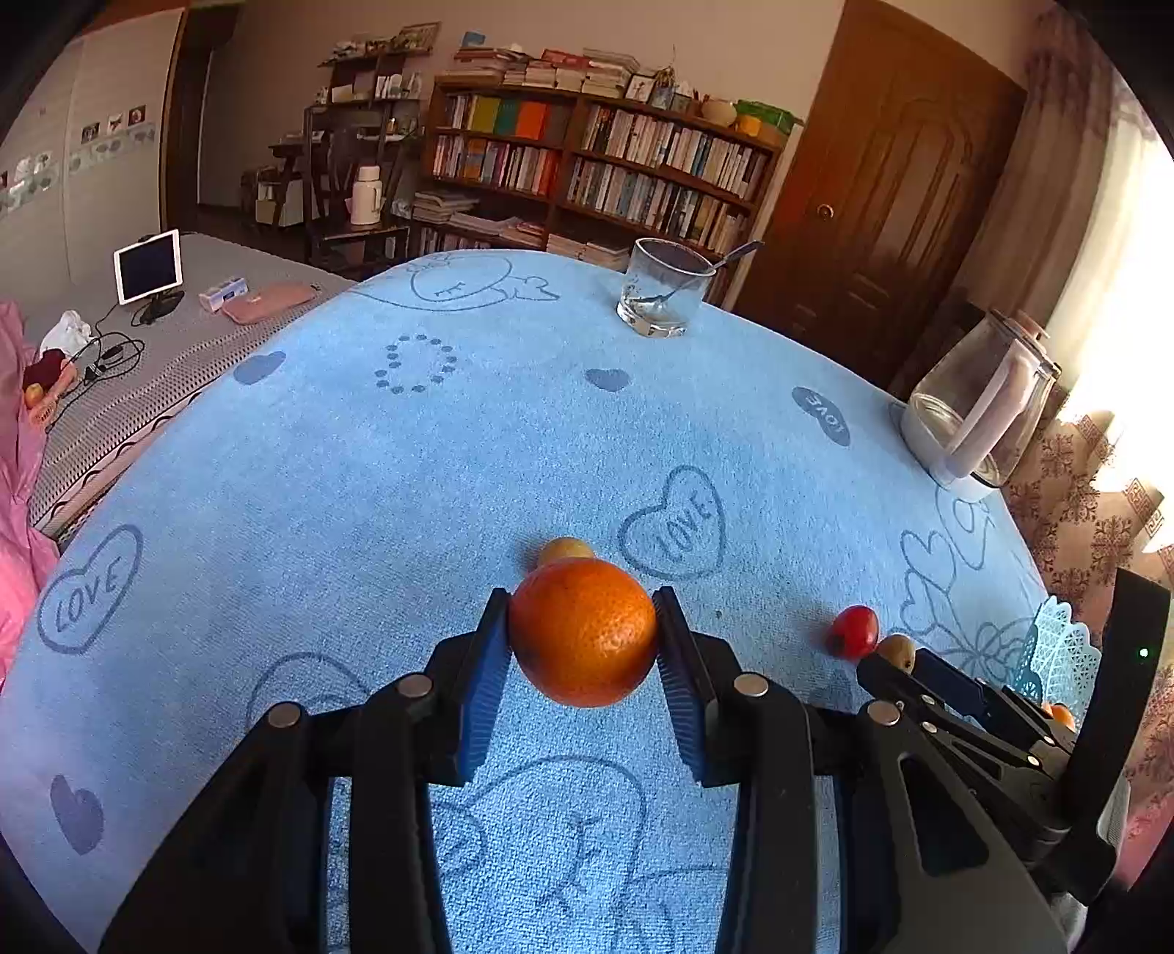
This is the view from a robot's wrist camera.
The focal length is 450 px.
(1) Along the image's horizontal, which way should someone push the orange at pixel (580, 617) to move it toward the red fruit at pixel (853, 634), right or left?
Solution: Right.
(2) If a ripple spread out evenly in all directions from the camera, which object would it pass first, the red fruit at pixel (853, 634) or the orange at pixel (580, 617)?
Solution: The orange.
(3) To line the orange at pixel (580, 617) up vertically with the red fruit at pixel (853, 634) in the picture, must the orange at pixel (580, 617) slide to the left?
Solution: No.
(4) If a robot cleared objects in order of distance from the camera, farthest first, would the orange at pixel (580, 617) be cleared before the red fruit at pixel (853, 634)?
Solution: No.
